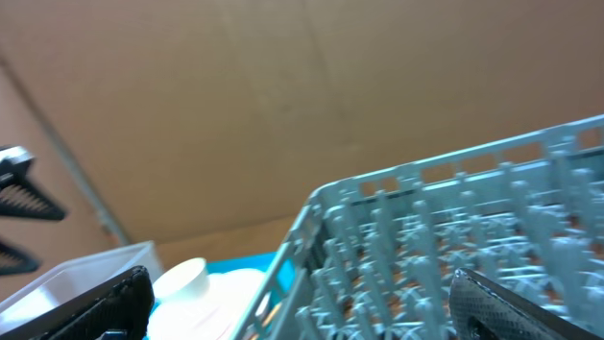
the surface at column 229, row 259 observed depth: 0.649 meters.
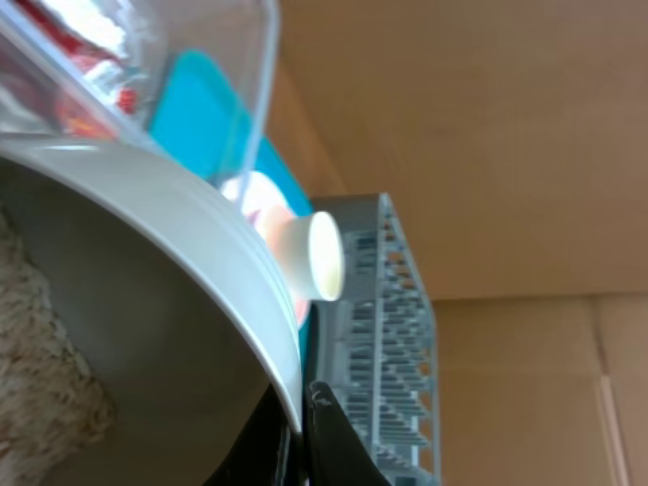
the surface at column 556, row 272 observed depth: 0.996 meters.
